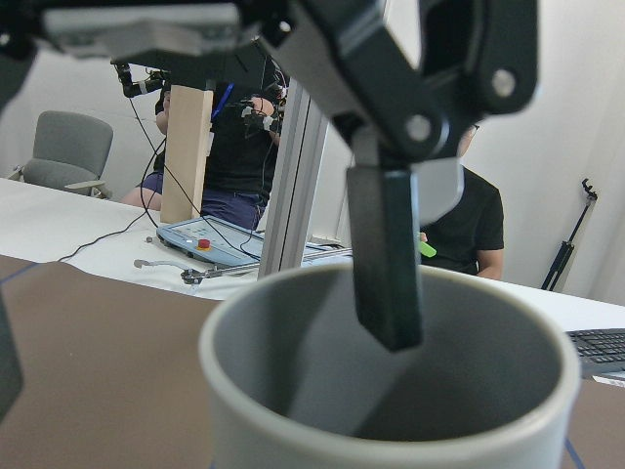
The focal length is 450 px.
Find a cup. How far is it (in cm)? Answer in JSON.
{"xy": [309, 395], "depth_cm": 14.4}
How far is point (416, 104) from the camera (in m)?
0.084
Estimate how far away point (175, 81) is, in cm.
120.8
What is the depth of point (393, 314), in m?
0.096
